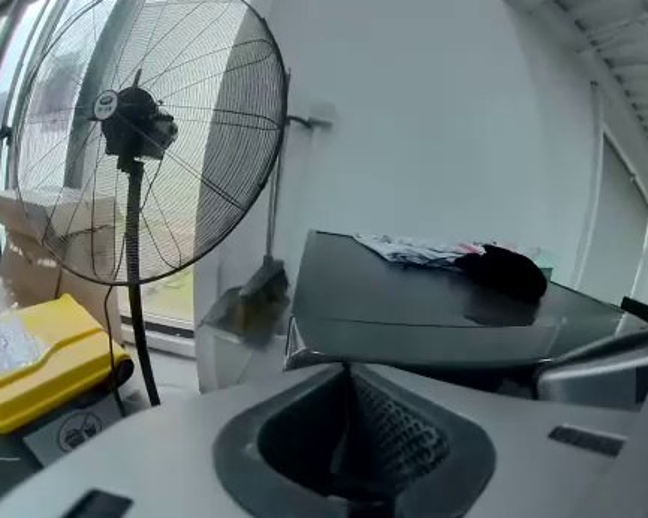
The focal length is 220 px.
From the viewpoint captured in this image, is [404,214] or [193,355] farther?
[193,355]

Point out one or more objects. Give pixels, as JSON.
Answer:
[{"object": "standing fan", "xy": [147, 129]}]

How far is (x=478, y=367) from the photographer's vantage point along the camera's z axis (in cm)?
11.0

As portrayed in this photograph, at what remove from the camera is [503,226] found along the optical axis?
947 millimetres

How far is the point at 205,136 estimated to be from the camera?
741 mm

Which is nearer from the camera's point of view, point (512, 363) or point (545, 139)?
point (512, 363)

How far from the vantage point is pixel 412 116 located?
76.8 centimetres

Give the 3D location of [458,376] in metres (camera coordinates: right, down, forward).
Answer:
(0.079, 0.071, 0.113)

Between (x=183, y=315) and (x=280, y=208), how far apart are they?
103.6 centimetres

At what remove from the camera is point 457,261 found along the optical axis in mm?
328

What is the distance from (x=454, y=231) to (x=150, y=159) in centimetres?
112.6

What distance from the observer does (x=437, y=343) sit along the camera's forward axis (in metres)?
0.126

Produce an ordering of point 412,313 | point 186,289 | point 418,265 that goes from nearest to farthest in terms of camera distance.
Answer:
point 412,313
point 418,265
point 186,289

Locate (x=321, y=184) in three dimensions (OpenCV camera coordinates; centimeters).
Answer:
(-1.3, -26.5, 78.6)

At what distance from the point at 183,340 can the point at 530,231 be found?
2095 mm

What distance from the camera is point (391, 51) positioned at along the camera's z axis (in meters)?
0.691

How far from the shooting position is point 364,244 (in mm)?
440

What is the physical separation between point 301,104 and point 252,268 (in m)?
0.614
